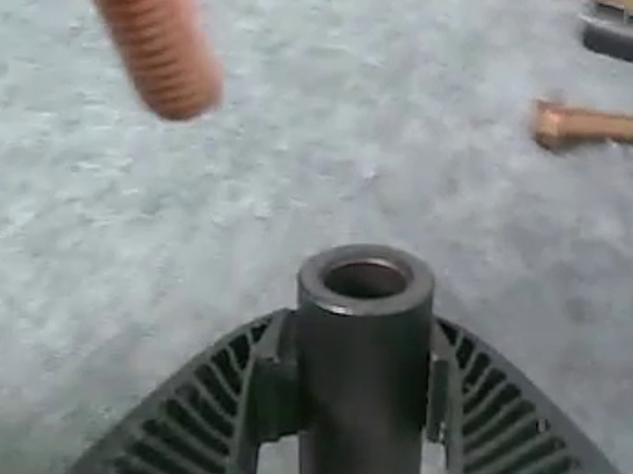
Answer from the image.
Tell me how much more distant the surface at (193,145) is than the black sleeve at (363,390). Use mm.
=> by 217 mm
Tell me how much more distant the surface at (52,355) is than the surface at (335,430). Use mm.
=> by 182 mm
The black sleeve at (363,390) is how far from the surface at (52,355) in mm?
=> I get 210 mm.
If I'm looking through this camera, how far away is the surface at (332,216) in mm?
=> Around 304 mm.
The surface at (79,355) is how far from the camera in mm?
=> Its depth is about 295 mm.
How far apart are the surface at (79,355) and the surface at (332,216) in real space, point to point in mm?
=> 99 mm
